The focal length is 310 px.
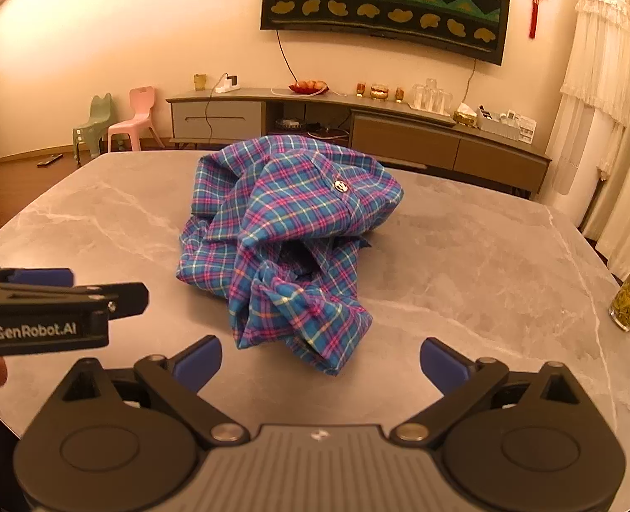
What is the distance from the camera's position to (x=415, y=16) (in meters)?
1.238

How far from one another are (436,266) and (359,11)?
5.339ft

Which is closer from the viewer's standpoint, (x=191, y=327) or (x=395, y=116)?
(x=191, y=327)

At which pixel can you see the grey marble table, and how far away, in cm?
(465,269), 34.0 cm

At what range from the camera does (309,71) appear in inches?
63.70

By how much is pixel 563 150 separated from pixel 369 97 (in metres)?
1.161

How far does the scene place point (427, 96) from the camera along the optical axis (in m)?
1.452

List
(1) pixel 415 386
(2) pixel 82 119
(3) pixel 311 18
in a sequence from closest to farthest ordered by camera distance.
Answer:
(1) pixel 415 386 → (3) pixel 311 18 → (2) pixel 82 119

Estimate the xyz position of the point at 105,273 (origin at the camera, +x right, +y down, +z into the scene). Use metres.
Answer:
(-0.236, 0.018, 0.295)

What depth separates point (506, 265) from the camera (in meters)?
0.337

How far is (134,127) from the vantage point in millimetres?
1721

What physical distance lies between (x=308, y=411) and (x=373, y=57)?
6.011 feet

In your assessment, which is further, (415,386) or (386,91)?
(386,91)

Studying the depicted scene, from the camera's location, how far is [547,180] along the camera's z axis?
1.378 meters

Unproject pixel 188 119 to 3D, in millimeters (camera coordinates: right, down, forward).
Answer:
(-725, -790, 1577)

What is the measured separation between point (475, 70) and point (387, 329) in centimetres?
182.5

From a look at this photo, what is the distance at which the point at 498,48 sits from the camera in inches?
48.01

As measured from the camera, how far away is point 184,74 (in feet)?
5.593
